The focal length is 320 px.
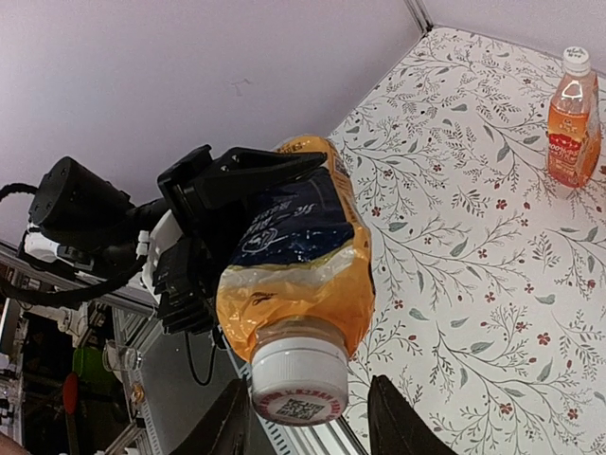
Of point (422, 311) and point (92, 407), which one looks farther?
point (92, 407)

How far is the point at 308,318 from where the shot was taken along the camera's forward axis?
98mm

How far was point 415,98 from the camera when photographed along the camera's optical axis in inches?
23.03

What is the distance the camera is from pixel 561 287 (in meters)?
0.312

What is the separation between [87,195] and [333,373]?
0.201 metres

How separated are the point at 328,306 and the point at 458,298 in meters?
0.363

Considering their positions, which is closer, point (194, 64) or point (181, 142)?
point (194, 64)

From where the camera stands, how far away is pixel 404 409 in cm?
7.0

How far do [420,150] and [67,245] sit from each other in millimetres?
524

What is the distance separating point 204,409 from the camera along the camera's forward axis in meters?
0.568

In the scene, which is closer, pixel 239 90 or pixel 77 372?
pixel 239 90

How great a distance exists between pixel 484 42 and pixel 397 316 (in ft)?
1.896

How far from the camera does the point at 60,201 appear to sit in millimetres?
170

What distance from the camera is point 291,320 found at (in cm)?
9.8

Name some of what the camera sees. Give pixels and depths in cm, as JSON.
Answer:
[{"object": "standing bottle", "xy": [573, 118], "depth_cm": 25.1}]

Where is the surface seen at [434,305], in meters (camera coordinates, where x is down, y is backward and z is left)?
(0.110, -0.411, -0.178)

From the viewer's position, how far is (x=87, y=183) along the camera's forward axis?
0.190 meters

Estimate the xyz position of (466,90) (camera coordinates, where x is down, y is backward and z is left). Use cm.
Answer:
(-25.3, -51.7, -30.3)
